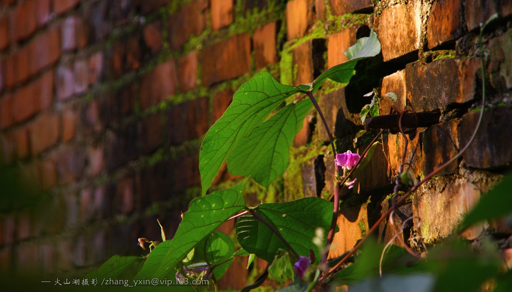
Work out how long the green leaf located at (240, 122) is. Approximately 15.1cm.
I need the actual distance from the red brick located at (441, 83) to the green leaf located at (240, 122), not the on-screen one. I get 23.8cm.
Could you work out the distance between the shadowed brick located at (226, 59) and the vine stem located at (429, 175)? Somewhere around 60.4cm.
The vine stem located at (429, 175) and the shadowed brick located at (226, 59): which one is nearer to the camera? The vine stem, it seems.
